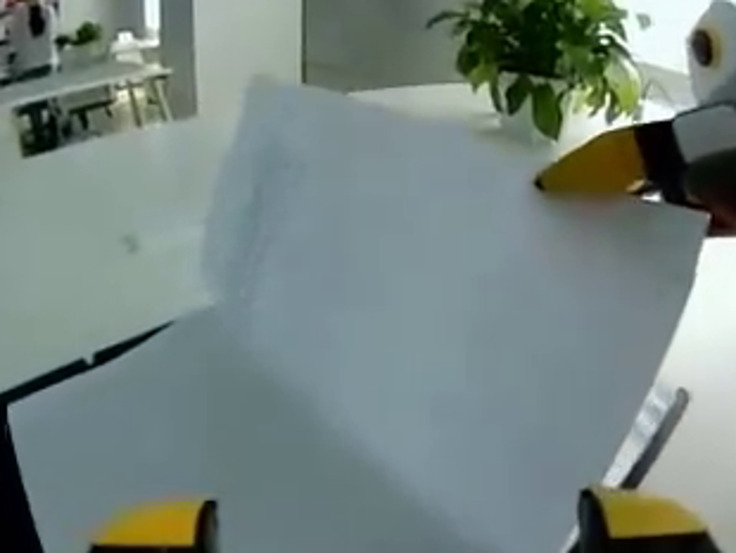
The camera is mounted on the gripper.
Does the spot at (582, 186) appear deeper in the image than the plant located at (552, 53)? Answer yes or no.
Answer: no
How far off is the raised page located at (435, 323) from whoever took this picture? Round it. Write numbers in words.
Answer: ten inches
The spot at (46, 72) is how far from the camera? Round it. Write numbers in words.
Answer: one hundred thirty inches
